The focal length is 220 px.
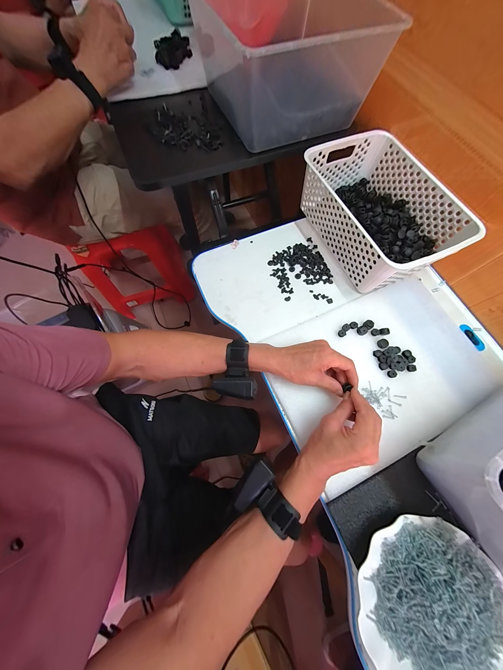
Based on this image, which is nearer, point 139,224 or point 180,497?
point 180,497

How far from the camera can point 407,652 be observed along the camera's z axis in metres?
0.257

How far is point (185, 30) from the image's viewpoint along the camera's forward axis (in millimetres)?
613

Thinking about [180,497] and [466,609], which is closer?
[466,609]

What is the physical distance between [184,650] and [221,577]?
2.34 inches

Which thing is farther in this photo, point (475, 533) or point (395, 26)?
point (395, 26)

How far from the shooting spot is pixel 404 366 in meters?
0.389

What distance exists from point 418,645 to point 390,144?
79.4cm

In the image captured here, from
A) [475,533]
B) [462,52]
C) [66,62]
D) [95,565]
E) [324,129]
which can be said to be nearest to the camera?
[95,565]

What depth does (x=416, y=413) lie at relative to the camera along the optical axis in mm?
367

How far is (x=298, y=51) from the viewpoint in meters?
0.311

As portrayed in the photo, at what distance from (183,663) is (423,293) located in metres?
0.634

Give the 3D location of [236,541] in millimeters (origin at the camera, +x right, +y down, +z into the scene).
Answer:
(-19, 263, 278)

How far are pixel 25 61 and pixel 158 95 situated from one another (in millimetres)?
435

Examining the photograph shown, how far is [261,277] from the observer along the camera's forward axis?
1.507 ft

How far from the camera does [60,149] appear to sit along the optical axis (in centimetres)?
41.8

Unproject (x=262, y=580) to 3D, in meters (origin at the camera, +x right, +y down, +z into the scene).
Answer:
(0.013, 0.282, 0.252)

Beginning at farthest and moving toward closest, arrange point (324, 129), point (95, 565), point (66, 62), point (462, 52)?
point (66, 62)
point (324, 129)
point (462, 52)
point (95, 565)

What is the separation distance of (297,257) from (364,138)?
274 millimetres

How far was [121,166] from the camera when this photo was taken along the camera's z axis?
660 millimetres

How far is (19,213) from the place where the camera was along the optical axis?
0.557 m

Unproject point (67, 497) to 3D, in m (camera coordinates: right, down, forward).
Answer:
(-0.213, 0.188, 0.253)

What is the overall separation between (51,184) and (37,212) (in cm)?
9.5
